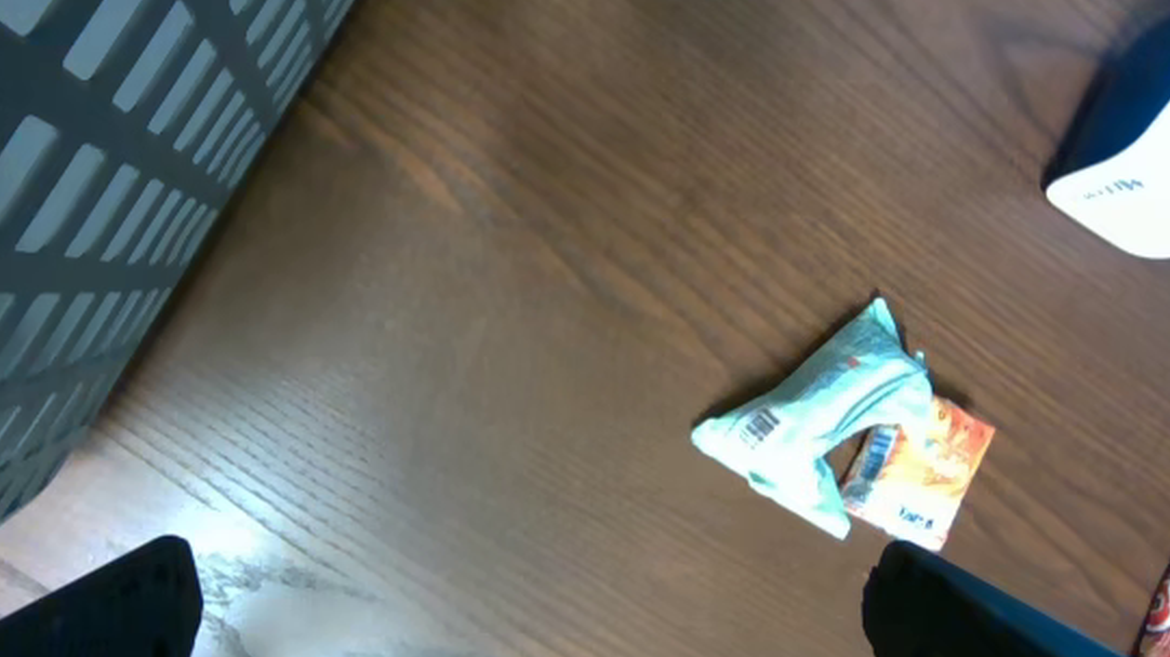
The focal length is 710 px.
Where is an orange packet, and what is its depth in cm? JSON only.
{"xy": [909, 474], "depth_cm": 35.6}
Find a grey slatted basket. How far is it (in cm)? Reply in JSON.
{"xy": [44, 171], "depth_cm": 14.0}
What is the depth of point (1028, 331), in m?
0.402
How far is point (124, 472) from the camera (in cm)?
32.6
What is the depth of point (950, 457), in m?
0.359
